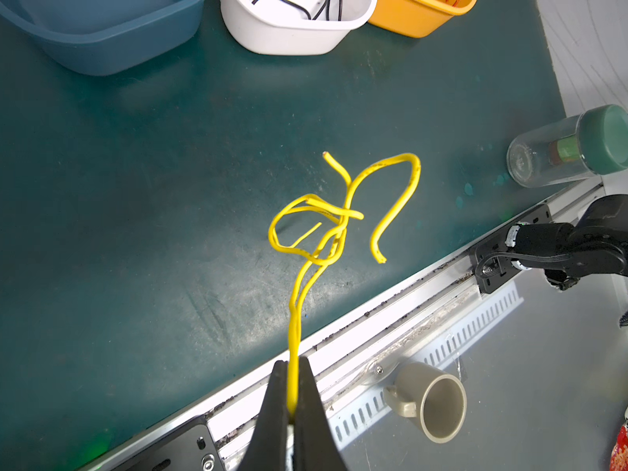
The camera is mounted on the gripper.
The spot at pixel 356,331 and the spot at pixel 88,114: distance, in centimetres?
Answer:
Estimated: 34.9 centimetres.
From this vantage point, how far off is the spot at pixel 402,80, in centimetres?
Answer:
Roughly 37.3 centimetres.
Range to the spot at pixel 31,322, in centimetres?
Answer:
It's 19.4 centimetres away.
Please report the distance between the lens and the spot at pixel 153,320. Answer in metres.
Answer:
Approximately 0.234 metres.
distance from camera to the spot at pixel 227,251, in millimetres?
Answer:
265 millimetres from the camera.
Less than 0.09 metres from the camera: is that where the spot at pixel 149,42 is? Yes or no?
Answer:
No.
